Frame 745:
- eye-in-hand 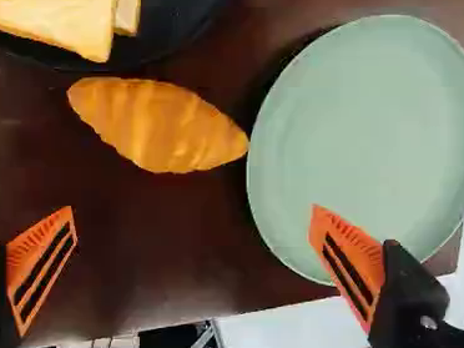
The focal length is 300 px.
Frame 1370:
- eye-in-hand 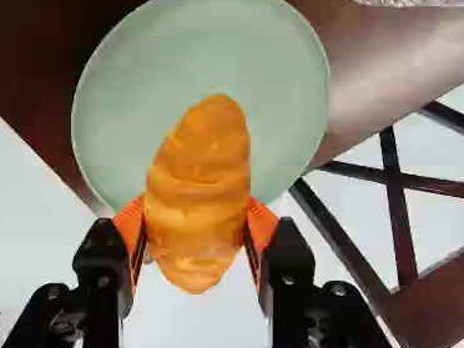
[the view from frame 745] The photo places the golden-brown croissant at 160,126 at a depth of 21 centimeters.
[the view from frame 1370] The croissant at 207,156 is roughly 6 centimeters across.
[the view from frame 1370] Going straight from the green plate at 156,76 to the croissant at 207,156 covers 14 centimeters.
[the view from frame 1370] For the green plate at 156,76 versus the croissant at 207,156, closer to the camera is the croissant.
